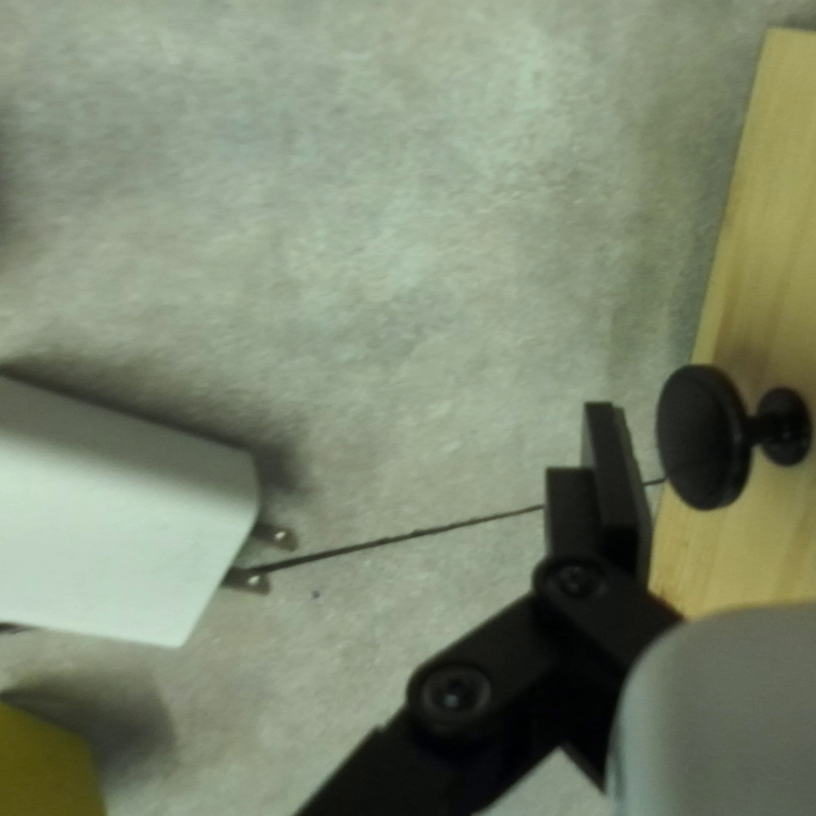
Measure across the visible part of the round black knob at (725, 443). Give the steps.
Physical size ≈ 3.1 cm
Edges: (657, 423), (794, 463)
Size in pixels = √((794 − 657)² + (463 − 423)²) = 143 px
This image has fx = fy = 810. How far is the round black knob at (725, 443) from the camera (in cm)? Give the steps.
Depth = focal length × physical size ÷ size in pixels = 810 × 3.1 ÷ 143 = 17.6 cm
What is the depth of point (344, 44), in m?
0.15
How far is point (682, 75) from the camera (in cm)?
17.5
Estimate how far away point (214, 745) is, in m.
0.21
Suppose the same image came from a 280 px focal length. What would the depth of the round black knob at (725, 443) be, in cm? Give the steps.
Depth = focal length × physical size ÷ size in pixels = 280 × 3.1 ÷ 143 = 6.1 cm
